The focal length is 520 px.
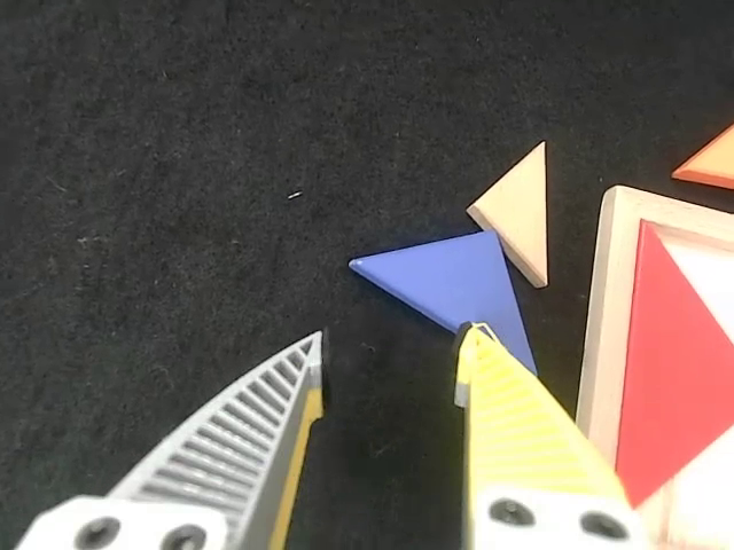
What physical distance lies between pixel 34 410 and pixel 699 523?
0.662ft

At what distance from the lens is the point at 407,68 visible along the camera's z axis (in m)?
0.18

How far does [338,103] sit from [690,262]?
13.2cm

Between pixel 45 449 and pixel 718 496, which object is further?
pixel 718 496

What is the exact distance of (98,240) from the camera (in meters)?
0.15

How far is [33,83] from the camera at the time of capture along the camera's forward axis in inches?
6.34

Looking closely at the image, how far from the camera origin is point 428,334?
0.16 m

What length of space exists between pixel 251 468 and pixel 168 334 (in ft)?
0.25

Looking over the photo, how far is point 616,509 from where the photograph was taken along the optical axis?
7.4 centimetres

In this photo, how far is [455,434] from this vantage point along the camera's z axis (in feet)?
0.52

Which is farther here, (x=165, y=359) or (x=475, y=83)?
(x=475, y=83)

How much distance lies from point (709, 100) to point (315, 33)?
0.15 meters

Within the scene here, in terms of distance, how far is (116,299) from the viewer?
0.501 feet

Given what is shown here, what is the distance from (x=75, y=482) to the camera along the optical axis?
0.14 m

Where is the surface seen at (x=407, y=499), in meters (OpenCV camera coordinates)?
(0.015, 0.068, 0.153)

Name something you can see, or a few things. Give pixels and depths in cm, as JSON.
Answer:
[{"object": "bare wood triangle", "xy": [517, 214], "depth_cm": 16.8}, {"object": "blue triangle", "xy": [452, 282], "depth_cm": 16.0}, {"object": "big red triangle", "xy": [676, 355], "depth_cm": 16.6}, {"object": "square wooden tray", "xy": [602, 309], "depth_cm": 16.9}]

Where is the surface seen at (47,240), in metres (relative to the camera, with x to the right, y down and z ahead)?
(-0.090, -0.008, 0.153)
